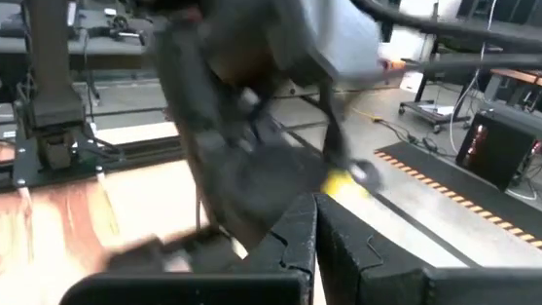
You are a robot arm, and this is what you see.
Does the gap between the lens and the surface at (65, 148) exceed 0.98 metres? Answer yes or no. No
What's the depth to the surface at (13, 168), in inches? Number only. 21.3
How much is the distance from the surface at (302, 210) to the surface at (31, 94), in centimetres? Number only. 52.6
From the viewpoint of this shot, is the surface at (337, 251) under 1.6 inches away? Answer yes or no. No
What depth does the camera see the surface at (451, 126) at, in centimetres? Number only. 344.8
